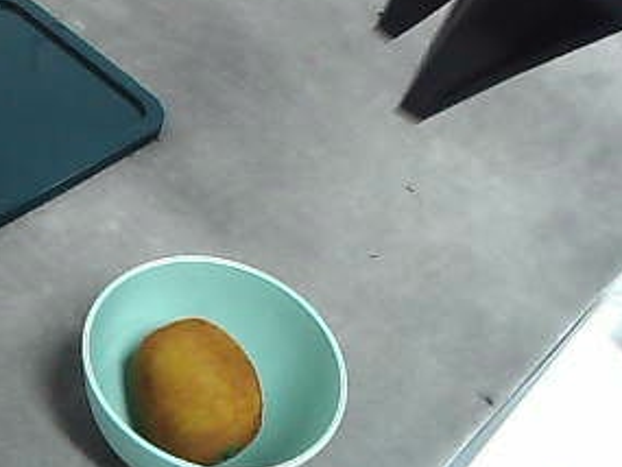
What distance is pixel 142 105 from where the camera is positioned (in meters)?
0.616

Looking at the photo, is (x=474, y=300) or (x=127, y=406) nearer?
(x=127, y=406)

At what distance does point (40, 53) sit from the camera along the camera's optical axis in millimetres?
625

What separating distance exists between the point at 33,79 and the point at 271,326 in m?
0.243

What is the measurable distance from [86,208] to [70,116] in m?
0.074

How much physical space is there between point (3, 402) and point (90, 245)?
0.115 m

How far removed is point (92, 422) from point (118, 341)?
41 millimetres

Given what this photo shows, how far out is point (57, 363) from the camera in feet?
1.545

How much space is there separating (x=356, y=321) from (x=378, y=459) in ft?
0.287

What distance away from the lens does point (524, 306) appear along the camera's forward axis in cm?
60.6

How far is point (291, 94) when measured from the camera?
2.245ft

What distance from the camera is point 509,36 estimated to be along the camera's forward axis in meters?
0.378

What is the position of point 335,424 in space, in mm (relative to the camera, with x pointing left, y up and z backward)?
(-10, -83, -430)

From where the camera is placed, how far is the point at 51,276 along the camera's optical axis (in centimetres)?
50.6

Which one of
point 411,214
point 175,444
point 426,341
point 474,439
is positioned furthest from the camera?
point 411,214

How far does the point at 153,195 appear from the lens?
0.573 meters

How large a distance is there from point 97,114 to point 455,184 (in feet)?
0.778

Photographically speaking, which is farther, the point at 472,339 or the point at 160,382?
the point at 472,339

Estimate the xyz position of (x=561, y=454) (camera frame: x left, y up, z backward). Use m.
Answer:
(-0.129, -0.116, -0.535)

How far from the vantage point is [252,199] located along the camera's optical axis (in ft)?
1.962

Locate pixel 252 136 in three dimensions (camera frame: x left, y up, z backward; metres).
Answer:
(0.038, 0.062, -0.640)

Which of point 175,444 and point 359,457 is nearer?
point 175,444

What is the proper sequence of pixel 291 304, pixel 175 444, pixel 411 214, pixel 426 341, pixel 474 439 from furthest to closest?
pixel 411 214
pixel 426 341
pixel 474 439
pixel 291 304
pixel 175 444
